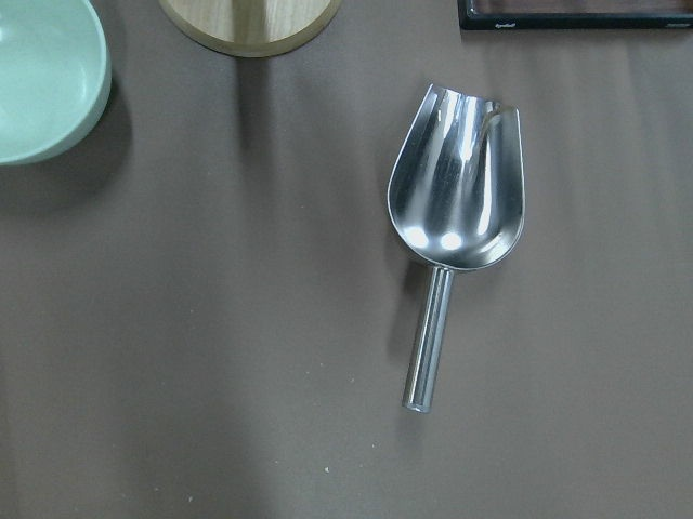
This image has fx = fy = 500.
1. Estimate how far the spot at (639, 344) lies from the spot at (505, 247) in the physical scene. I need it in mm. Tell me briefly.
~148 mm
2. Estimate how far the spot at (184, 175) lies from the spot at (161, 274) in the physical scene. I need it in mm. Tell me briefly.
~74 mm
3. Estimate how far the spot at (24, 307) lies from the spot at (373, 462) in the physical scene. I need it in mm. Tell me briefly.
~270 mm
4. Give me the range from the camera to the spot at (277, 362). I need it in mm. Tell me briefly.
362 mm from the camera.
